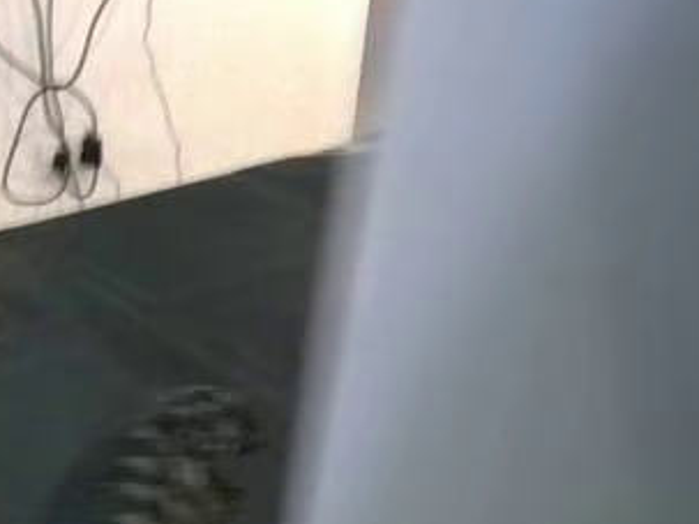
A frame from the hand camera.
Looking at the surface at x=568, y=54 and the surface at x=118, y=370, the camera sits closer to the surface at x=568, y=54.
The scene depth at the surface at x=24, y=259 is 536 mm.
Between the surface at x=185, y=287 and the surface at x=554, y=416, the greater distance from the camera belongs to the surface at x=185, y=287.
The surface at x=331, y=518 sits 54 mm from the camera.
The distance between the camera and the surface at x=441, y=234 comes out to 49 mm.
